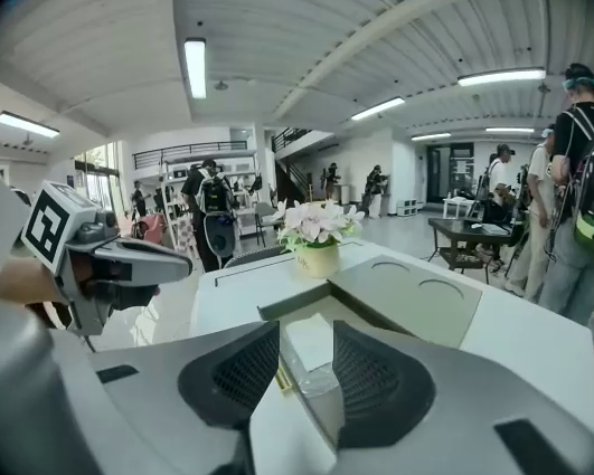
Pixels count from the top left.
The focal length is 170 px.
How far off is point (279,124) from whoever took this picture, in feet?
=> It's about 11.8 ft away.
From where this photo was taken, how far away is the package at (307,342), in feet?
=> Roughly 0.7 ft.
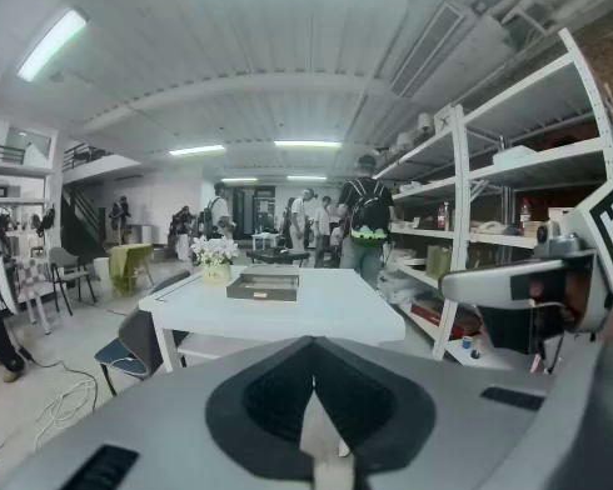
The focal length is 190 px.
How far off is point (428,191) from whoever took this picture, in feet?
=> It's about 5.5 ft away.
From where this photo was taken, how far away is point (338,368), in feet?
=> Roughly 0.3 ft.
